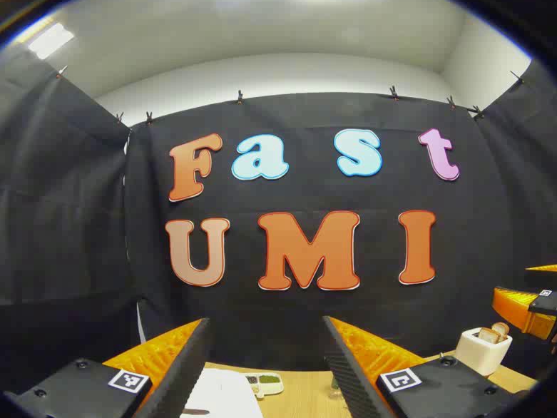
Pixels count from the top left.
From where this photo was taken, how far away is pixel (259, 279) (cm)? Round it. 80 cm
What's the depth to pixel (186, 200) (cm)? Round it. 98 cm
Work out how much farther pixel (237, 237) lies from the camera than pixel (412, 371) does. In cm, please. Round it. 80 cm
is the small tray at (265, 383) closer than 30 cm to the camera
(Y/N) N
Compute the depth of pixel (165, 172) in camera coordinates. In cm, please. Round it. 105 cm
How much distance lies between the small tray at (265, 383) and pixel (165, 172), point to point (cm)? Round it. 115 cm
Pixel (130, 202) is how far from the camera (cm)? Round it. 102 cm
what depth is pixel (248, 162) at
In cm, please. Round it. 94 cm
